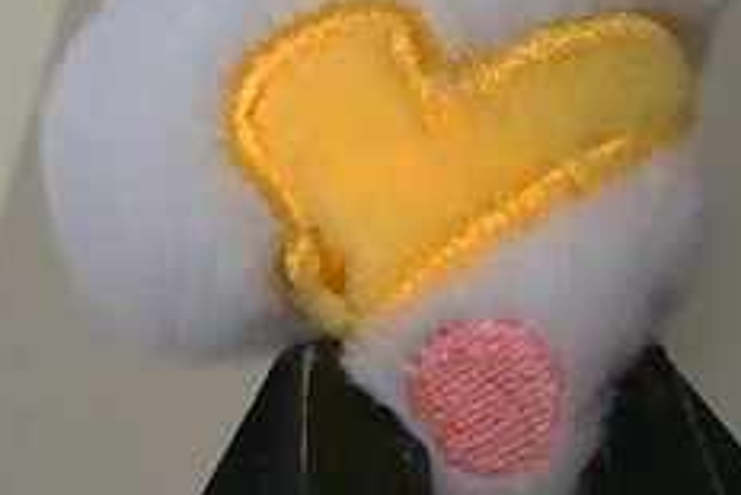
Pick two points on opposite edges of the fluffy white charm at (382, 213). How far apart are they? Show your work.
Physical size ≈ 4.2 cm
Edge pixels: (49, 99), (669, 312)
Apparent size = √((669 − 49)² + (312 − 99)²) = 656 px
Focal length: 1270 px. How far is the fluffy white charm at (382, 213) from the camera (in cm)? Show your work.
Distance from the camera = focal length × physical size / apparent size = 1270 × 4.2 / 656 = 8.1 cm
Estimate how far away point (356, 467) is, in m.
0.07
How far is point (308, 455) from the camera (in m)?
0.07
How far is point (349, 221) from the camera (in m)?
0.07
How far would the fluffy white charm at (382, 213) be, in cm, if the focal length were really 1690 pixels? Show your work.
Distance from the camera = focal length × physical size / apparent size = 1690 × 4.2 / 656 = 10.8 cm
